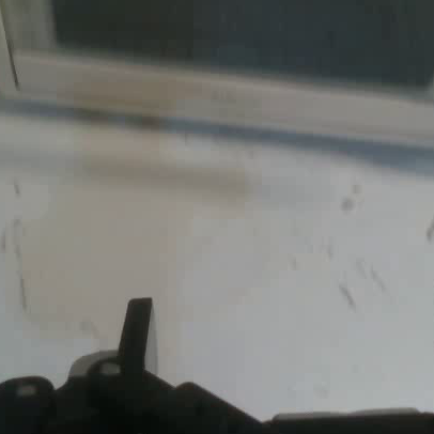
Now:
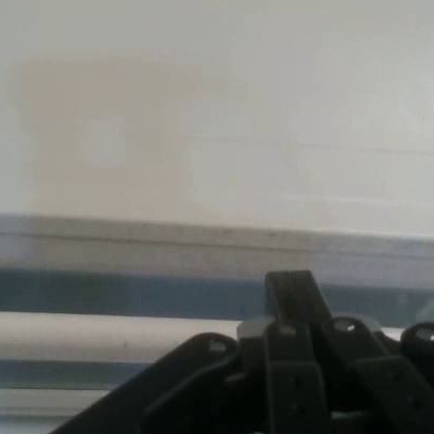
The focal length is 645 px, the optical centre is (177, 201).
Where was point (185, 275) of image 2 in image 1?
out of view
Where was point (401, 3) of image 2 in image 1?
out of view
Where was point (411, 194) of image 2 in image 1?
out of view
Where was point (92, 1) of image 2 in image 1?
out of view
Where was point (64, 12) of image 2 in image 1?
out of view
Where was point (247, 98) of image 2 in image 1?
out of view
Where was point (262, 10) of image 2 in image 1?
out of view
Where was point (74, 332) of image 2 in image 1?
out of view
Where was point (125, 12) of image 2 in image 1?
out of view
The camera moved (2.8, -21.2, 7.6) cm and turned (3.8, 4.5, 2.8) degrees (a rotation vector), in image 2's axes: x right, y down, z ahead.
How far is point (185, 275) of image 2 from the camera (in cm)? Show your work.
In image 1: out of view, so can't triangulate
Depth by eye ≈ 33.5 cm
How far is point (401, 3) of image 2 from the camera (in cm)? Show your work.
In image 1: out of view, so can't triangulate
Depth by eye ≈ 42.4 cm
